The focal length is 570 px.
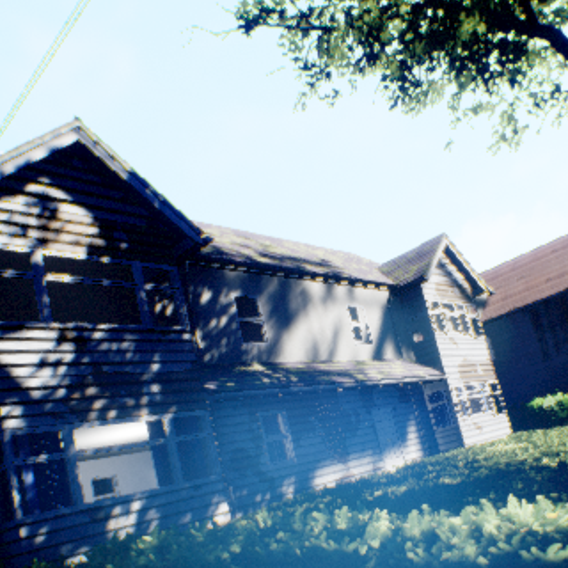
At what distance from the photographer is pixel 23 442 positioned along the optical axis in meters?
10.5

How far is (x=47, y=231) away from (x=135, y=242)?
1.89 metres

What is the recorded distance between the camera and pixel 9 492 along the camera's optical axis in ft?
35.2

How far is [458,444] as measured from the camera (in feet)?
65.2

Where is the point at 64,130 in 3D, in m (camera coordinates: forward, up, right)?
(13.05, 2.92, -4.28)

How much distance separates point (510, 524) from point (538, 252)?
3426 cm

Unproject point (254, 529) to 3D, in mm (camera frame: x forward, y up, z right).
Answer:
(7497, -3392, -398)

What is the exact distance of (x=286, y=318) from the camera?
1776 cm

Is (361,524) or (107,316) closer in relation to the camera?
(361,524)

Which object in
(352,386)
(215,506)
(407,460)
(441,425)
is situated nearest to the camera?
(215,506)

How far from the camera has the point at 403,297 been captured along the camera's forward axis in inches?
881

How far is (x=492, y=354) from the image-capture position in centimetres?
3299

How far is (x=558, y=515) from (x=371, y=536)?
2222 millimetres

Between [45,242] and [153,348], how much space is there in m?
2.89

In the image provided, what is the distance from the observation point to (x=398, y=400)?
19.9 metres

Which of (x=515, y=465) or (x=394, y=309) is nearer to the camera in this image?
(x=515, y=465)

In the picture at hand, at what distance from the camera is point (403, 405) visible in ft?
65.7

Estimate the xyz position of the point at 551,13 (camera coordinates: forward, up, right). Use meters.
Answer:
(19.77, 8.96, 9.12)

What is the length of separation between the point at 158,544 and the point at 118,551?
0.68 m

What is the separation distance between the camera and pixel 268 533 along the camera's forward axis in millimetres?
7413

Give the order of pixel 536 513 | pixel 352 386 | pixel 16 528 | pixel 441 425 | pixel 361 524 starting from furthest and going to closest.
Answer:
pixel 441 425, pixel 352 386, pixel 16 528, pixel 361 524, pixel 536 513

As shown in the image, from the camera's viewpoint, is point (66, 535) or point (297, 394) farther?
point (297, 394)

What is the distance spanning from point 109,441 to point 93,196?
28.6ft
